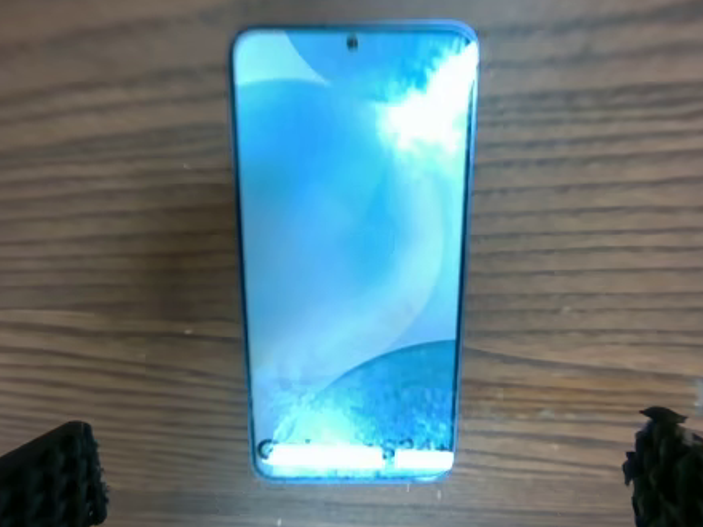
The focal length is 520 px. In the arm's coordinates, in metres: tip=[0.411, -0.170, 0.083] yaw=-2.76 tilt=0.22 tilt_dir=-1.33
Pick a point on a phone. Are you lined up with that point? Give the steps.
Phone: at (355, 93)
Spot straight below the gripper: (341, 307)
Gap right in the picture: about 0.004 m
Gap up in the picture: about 0.069 m
Picture right, in the arm's axes = (cos(yaw), sin(yaw)) = (cos(-2.76), sin(-2.76)) = (-0.928, -0.372)
Picture up, in the arm's axes = (-sin(yaw), cos(yaw)) = (0.372, -0.928)
Move = gap right * picture right + gap up * picture up = 0.004 * (-0.928, -0.372) + 0.069 * (0.372, -0.928) = (0.022, -0.066) m
New position = tip + move = (0.411, -0.170) + (0.022, -0.066) = (0.433, -0.236) m
Length of the move = sqrt(0.022^2 + (-0.066)^2) = 0.070 m
Lined up (within 0.02 m)? 0.070 >= 0.02, so no
